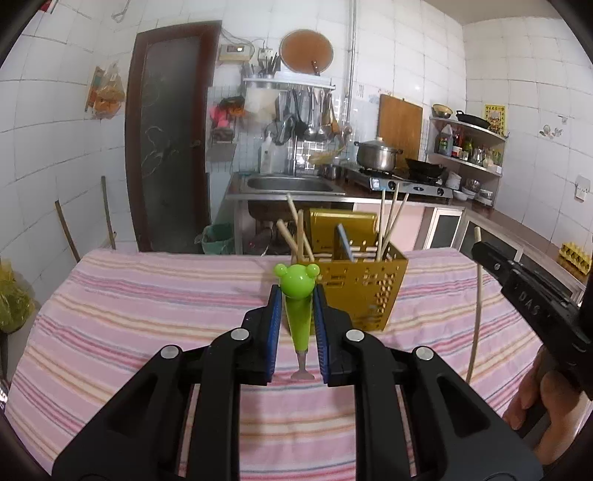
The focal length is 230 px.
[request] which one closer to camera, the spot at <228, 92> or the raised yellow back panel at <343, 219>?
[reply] The raised yellow back panel at <343, 219>
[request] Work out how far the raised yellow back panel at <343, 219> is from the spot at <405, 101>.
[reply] About 1.73 metres
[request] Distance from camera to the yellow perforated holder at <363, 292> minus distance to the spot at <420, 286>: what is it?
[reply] About -0.13 metres
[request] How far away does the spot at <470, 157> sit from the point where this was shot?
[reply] About 1.42 metres
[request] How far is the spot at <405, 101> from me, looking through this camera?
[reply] About 1.45 metres
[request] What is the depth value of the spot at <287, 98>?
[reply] About 1.27 metres
